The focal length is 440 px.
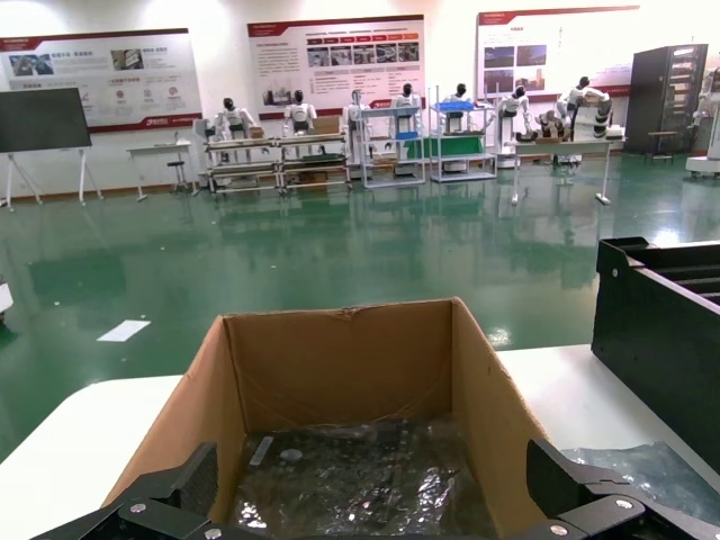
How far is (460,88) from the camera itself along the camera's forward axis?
261.78 inches

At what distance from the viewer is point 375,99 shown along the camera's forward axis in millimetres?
7290

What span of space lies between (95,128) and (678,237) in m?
7.55

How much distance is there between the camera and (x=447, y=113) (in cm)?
652.9

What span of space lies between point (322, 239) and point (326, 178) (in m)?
2.73

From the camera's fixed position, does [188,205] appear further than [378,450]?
Yes

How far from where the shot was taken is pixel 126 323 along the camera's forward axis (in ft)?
9.60

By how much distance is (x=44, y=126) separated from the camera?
236.63 inches

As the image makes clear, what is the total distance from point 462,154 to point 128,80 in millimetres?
5104

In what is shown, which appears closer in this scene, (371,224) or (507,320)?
(507,320)

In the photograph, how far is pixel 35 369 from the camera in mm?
2475

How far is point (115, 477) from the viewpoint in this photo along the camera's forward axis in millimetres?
452

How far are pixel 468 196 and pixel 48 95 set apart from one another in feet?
19.08

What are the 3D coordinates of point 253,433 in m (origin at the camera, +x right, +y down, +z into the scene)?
(-0.113, 0.181, 0.481)

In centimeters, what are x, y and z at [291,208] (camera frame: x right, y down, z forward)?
(-84.6, -76.9, 575.5)

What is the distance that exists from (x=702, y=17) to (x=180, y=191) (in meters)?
8.71

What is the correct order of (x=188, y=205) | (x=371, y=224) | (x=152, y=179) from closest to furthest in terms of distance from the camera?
(x=371, y=224)
(x=188, y=205)
(x=152, y=179)

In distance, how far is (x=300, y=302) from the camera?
10.203 ft

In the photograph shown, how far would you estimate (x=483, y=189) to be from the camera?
5949mm

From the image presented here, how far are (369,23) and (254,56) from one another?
1881 mm

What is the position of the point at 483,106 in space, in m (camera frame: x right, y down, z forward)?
(1.870, -2.395, 6.519)

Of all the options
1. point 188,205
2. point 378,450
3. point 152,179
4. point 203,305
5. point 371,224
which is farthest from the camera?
point 152,179

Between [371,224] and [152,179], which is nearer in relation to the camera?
[371,224]
